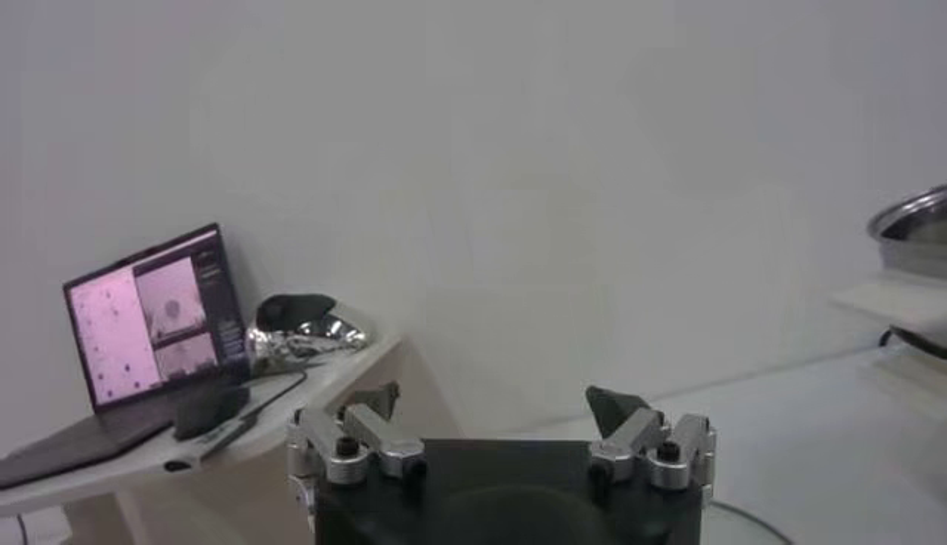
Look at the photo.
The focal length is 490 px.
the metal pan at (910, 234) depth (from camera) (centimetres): 36.9
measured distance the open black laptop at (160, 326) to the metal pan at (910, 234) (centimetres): 100.3
